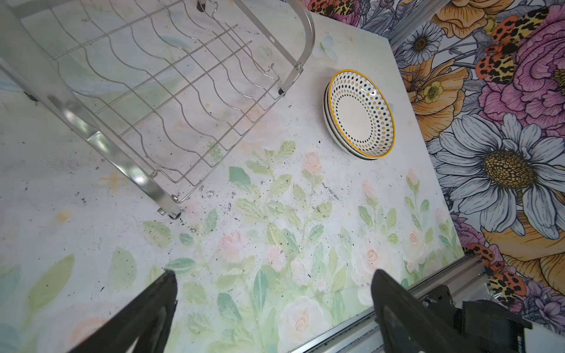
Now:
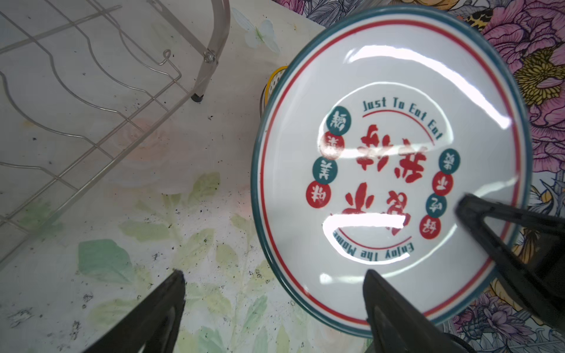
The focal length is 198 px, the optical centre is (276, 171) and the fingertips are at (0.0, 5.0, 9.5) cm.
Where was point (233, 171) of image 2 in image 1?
[303, 142]
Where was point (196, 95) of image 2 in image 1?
[282, 90]
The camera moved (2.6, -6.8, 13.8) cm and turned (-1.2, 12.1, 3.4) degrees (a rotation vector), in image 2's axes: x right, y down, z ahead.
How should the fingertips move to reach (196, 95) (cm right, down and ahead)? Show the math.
Same point in image 1: (282, 90)
Lens distortion: small
Corrected for the turn = (282, 90) rotated by (1.2, -12.1, -3.4) degrees = (235, 85)
Parallax in x = 235 − 196 = 39 px
Pixels from centre = 235 − 276 = -41 px
Depth = (focal length × move right − pixels from centre × move ahead) ÷ parallax = (198 × 2.6 − (-41) × 13.8) ÷ 39 = (514.8 − (-565.8)) ÷ 39 = 1080.6 ÷ 39 = 27.7 cm
Right of the camera ≈ -11.1 cm
Down from the camera ≈ -9.8 cm
From the fingertips = (right, down, depth) − fingertips = (-11.1, -9.8, 27.7) − (0.0, 5.0, 9.5) = (-11.1, -14.8, 18.2) cm
Between the fingers? no
